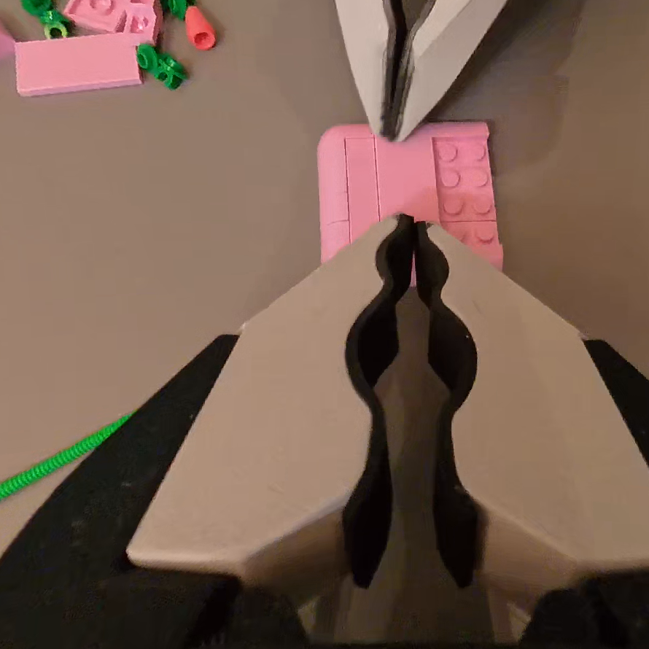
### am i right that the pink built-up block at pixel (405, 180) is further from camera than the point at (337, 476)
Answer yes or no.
yes

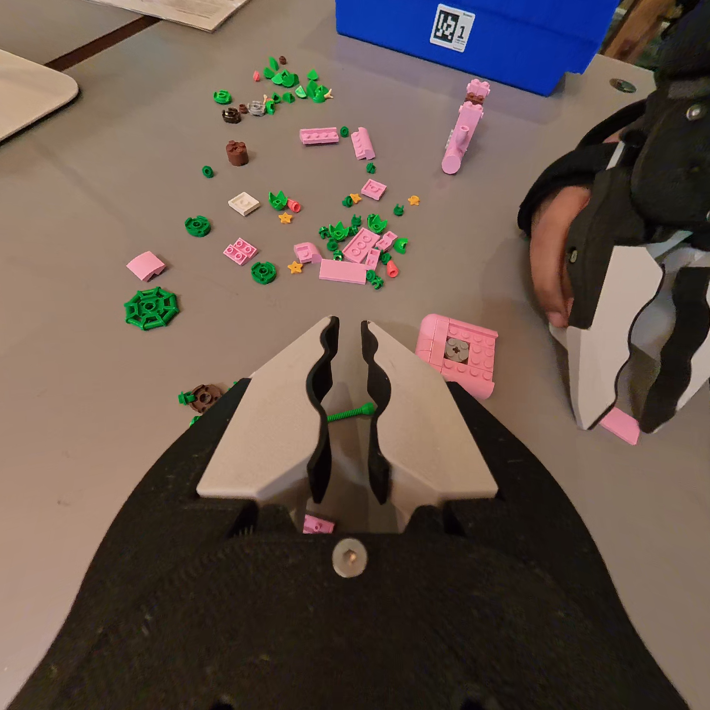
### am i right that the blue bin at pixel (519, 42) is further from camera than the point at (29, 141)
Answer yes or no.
yes

